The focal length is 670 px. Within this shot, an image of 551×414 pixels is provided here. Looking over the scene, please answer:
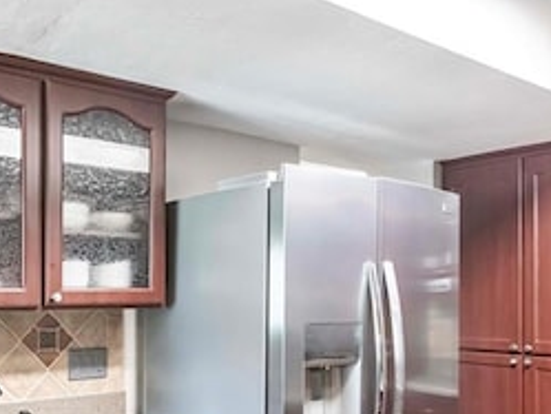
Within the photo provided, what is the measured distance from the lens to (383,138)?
10.8ft

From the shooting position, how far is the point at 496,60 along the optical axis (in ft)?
7.52

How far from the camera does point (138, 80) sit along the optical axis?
2323 millimetres

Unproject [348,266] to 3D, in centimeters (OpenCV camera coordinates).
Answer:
(23, 20, 218)

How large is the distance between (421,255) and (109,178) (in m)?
1.12

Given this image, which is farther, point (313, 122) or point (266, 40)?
point (313, 122)

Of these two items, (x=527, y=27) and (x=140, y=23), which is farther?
(x=527, y=27)

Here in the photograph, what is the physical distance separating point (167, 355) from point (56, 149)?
83 centimetres

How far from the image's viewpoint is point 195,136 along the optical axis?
2921mm

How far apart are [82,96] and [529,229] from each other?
2.27 m

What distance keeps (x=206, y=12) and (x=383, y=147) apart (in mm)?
1876

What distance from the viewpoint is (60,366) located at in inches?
93.8

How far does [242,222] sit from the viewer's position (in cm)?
215

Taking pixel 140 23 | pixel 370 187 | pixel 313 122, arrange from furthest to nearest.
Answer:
pixel 313 122 > pixel 370 187 > pixel 140 23

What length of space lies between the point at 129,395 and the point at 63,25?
140cm

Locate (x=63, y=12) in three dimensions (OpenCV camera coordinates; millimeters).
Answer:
(-553, -491, 1782)

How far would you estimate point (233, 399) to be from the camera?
2090mm

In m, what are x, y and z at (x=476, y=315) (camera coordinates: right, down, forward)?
(1.04, 0.58, 3.56)

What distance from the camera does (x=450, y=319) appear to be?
2.56 m

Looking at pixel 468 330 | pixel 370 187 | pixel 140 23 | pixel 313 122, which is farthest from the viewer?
pixel 468 330

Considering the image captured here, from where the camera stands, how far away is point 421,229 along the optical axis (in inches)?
95.8

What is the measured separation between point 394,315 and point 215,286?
23.7 inches
